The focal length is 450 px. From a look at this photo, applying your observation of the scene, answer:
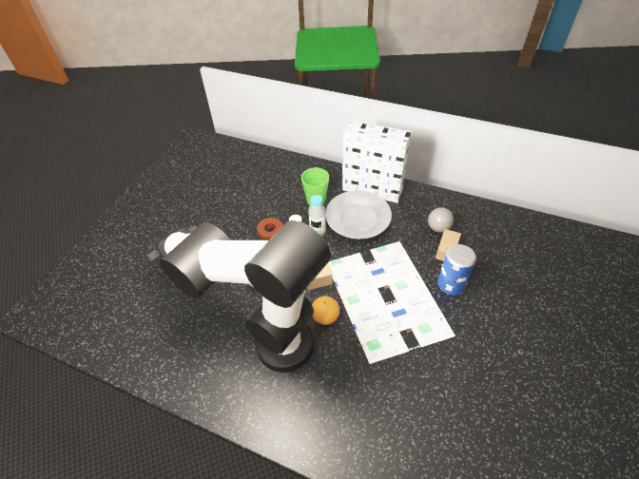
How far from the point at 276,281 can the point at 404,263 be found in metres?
0.57

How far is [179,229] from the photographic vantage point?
953 mm

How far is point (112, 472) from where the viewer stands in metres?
1.53

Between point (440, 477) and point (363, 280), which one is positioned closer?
point (440, 477)

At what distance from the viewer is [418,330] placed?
3.455 feet

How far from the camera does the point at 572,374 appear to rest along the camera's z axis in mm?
978

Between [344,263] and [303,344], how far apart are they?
26.8 centimetres

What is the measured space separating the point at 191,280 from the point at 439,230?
2.286 ft

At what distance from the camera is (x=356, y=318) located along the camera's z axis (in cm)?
107.6

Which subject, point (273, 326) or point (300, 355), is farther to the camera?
point (300, 355)

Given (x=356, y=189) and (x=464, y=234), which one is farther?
(x=356, y=189)

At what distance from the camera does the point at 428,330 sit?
1.05 metres

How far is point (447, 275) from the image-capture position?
3.494ft

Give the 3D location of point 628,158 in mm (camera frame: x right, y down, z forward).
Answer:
(829, -218, 1241)

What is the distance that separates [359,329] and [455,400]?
25.2 cm

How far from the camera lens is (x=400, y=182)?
1.26 m

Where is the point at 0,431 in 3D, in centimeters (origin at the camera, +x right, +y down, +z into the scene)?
(-117.9, 70.8, 162.2)
